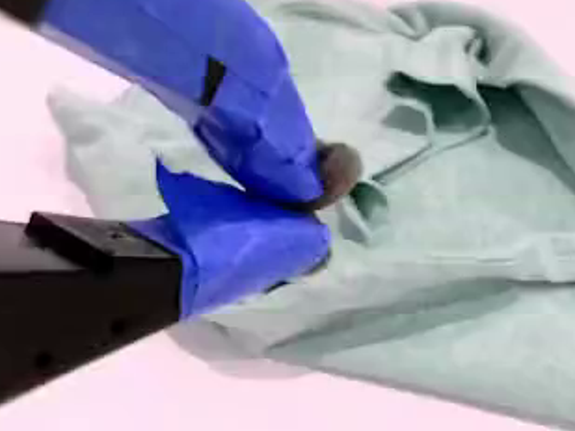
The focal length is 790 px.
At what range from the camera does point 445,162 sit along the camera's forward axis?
23.7 centimetres

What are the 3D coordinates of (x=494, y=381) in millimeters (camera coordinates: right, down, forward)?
(53, 47, 199)

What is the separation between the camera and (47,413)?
9.87 inches

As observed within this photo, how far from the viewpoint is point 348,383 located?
0.23m

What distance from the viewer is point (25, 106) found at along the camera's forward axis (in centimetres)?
34.2

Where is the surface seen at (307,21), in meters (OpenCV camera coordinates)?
(0.008, -0.072, 0.276)

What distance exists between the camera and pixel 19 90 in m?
0.35

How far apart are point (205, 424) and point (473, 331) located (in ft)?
0.28

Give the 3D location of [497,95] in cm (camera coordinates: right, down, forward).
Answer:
(6.5, -4.1, 24.2)

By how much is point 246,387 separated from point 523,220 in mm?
98

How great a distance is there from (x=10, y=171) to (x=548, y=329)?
21.5cm

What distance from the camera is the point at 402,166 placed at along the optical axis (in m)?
0.24

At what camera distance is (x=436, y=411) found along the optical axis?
0.710 ft

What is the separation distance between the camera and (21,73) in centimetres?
35.4

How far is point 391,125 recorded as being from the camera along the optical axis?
0.24m
